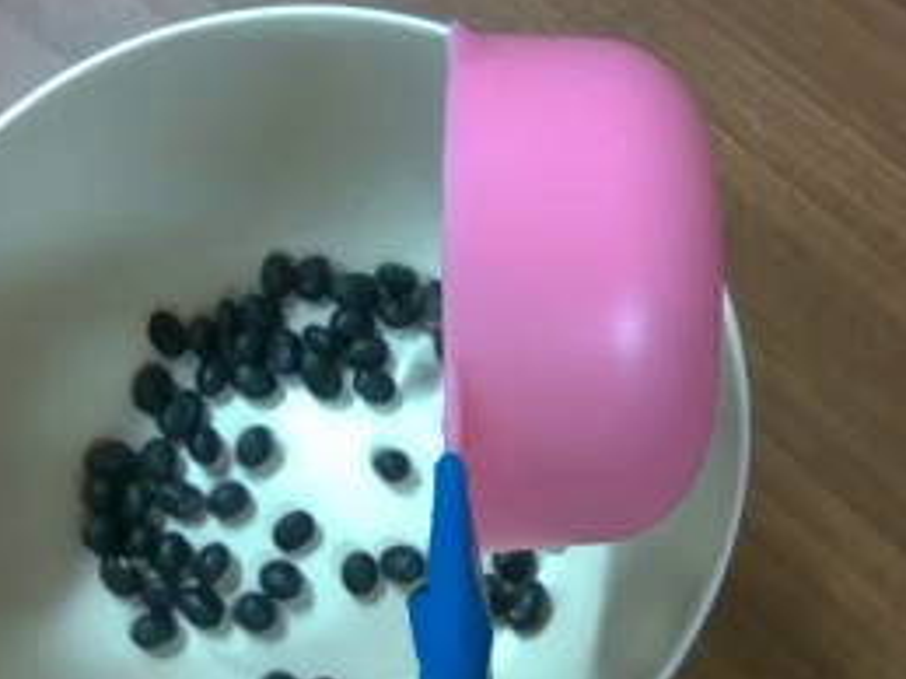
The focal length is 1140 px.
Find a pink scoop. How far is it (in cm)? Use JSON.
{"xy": [582, 264], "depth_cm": 13.2}
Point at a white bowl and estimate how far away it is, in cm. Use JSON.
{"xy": [232, 138], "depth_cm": 24.7}
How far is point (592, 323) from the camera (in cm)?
13.3
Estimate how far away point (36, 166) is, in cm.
23.2
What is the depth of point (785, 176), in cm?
33.1
